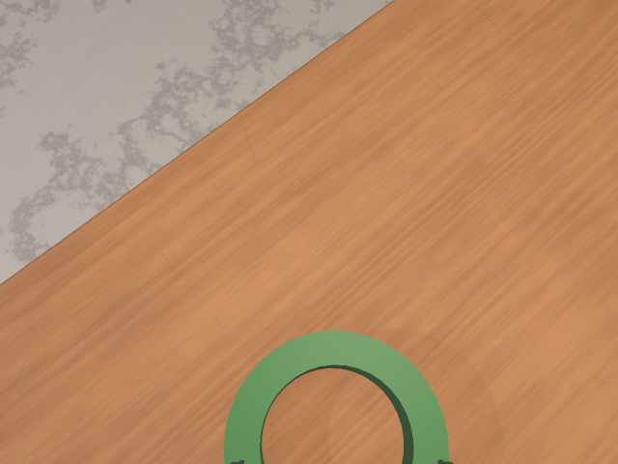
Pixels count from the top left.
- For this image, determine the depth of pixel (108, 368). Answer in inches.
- About 11.7 inches
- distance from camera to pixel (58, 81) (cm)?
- About 141.7 centimeters
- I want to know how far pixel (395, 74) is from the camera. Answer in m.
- About 0.363 meters
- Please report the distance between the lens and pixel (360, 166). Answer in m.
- About 0.340 meters
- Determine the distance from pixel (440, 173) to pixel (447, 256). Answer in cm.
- About 5.4 centimeters
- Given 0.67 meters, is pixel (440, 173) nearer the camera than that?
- Yes
